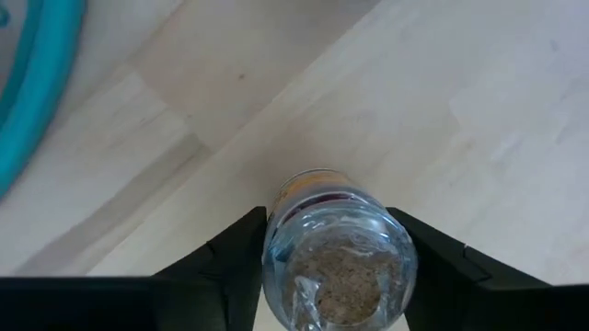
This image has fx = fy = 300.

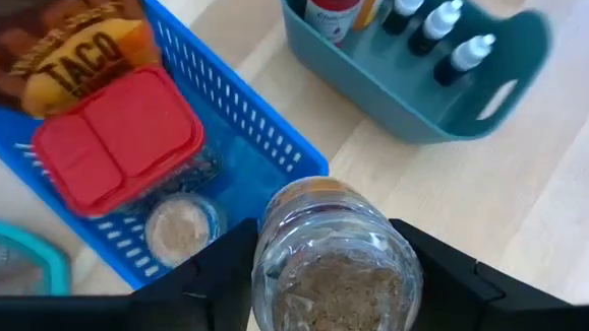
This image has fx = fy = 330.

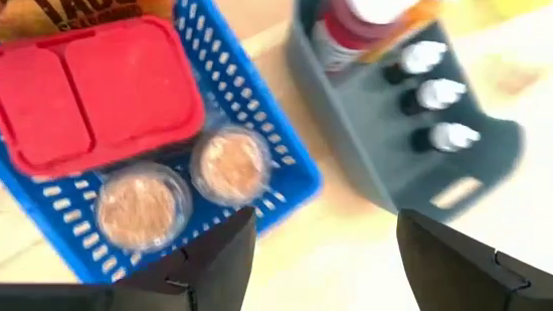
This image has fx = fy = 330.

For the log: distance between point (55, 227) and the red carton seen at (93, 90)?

approx. 6.0 cm

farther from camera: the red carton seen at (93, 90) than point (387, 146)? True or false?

false

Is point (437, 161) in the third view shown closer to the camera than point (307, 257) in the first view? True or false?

false

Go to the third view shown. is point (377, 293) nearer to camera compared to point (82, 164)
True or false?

false

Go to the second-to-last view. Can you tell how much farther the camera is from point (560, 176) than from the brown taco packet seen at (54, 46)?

approx. 11.8 cm

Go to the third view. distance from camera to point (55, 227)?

approx. 13.5 cm

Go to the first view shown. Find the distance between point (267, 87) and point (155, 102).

approx. 4.3 cm

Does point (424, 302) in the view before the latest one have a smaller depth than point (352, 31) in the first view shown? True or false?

true

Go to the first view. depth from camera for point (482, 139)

approx. 12.2 cm

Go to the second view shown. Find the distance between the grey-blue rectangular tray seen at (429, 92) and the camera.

approx. 24.8 cm

